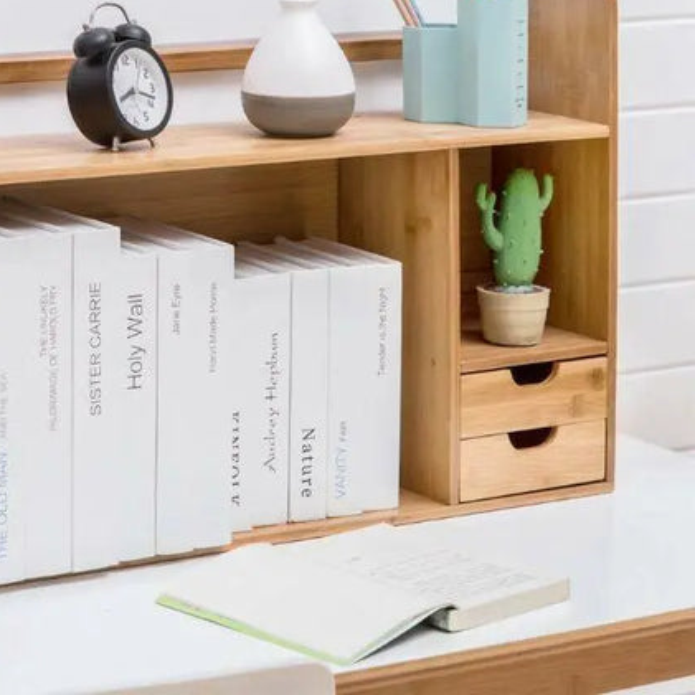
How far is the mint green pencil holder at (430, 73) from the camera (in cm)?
301.7
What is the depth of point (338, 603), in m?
2.797
